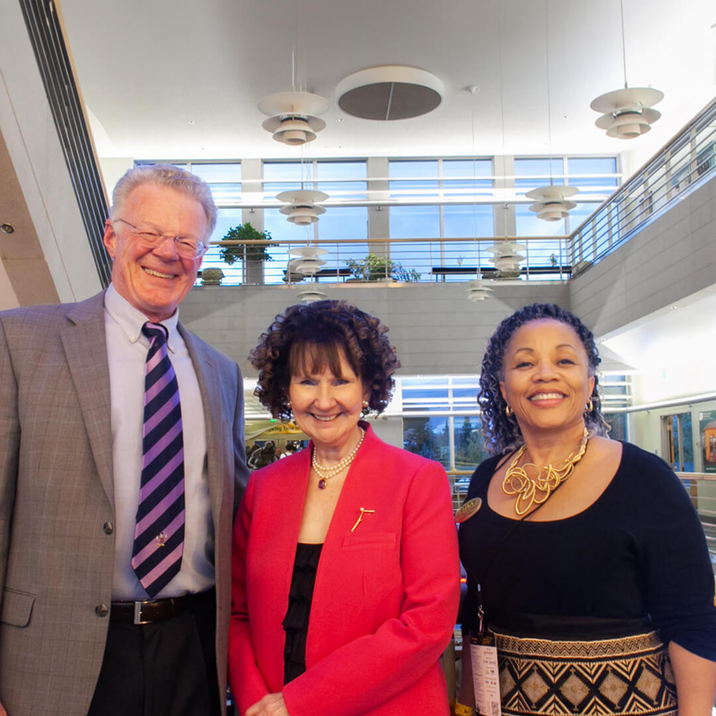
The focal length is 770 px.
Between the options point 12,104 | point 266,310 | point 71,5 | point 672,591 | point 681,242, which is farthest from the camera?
point 266,310

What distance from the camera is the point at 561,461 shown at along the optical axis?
6.97 ft

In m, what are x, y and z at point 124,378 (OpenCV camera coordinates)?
(-0.60, 0.05, 2.00)

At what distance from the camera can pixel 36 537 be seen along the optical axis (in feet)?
5.81

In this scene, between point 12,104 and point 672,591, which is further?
point 12,104

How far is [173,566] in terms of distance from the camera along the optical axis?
6.17 ft

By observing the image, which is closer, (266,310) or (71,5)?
(71,5)

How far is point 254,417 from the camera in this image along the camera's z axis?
29.1 ft

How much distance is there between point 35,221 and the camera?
14.7 feet

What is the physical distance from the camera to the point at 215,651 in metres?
1.98

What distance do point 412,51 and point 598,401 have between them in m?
12.0

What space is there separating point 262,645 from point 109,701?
0.37m

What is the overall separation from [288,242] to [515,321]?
12674mm

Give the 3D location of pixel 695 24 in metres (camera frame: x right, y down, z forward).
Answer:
(5.39, -5.32, 12.37)

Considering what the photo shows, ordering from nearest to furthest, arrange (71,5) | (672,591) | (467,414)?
(672,591)
(71,5)
(467,414)

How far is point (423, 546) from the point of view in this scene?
1.80m

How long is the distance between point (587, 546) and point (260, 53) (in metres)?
12.9

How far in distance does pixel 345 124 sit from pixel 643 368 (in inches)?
319

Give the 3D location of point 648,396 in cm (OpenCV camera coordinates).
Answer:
(629, 84, 1677)

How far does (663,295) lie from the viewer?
10375 mm

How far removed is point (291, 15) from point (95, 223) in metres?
7.72

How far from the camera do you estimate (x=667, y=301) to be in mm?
10258
